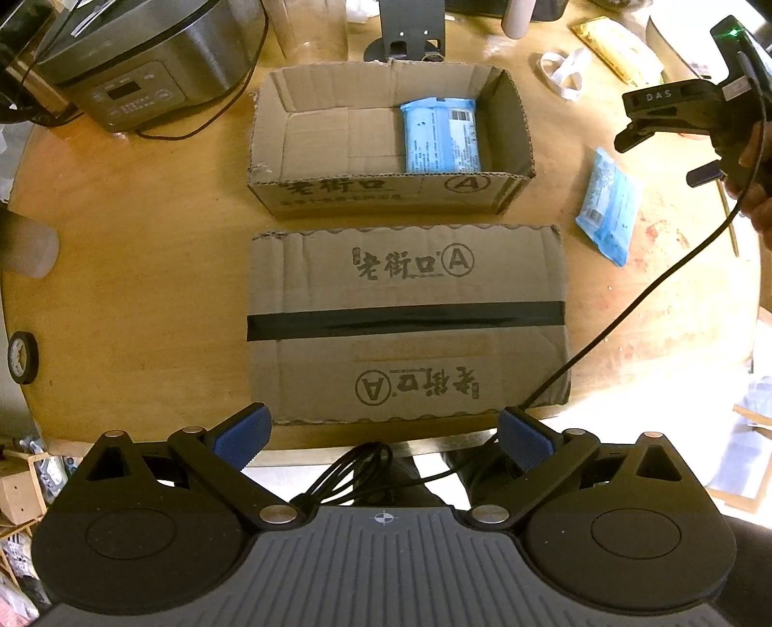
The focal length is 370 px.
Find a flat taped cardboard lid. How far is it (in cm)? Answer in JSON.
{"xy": [406, 323], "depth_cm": 23.5}
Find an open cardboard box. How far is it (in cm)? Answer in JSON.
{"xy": [270, 145], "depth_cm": 27.1}
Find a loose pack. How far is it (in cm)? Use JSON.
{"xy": [611, 208], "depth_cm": 30.5}
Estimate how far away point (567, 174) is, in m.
0.322
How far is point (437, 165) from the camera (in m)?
0.293
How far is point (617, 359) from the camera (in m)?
0.332
